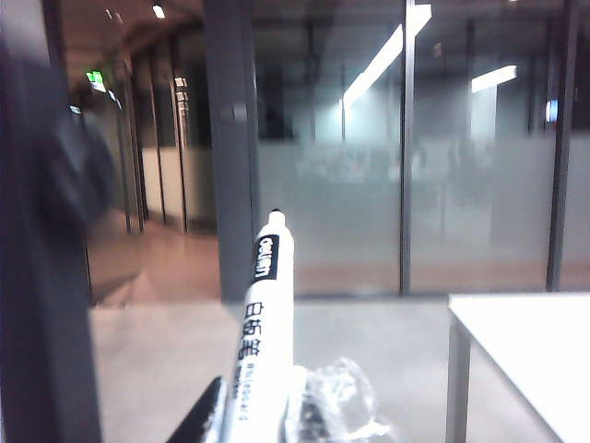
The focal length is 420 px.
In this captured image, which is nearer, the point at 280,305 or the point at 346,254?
the point at 280,305

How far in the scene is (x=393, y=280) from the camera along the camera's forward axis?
2.946 metres

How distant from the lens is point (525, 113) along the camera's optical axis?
2769mm

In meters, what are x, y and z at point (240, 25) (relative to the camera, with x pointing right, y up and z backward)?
(-0.358, 1.160, -2.511)

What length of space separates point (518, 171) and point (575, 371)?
2470 millimetres

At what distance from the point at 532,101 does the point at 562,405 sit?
8.780 feet

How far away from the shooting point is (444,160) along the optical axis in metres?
2.796

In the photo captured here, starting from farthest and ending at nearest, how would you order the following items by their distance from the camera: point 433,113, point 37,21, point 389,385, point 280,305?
point 433,113 > point 389,385 > point 37,21 > point 280,305

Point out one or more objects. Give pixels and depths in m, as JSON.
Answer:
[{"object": "marker pen", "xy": [265, 333], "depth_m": 0.108}]

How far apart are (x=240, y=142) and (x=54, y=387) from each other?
8.316 feet

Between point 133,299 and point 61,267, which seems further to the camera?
point 133,299

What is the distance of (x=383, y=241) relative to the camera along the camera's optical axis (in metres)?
2.894

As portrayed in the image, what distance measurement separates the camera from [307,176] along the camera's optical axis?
280.7 centimetres

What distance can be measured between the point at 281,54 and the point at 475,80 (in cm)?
125.7

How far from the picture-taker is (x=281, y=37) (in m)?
2.660

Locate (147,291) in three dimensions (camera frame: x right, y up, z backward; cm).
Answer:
(-116.8, -54.4, -322.5)

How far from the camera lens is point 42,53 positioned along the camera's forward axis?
0.173m

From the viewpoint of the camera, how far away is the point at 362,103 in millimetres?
2743
